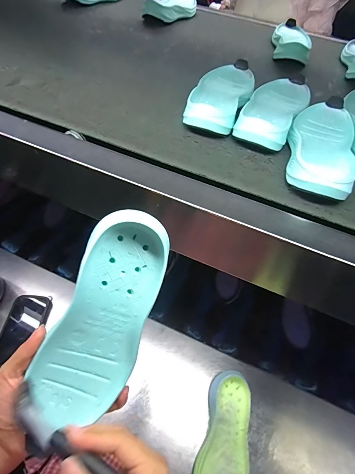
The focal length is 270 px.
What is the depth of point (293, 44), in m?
0.601
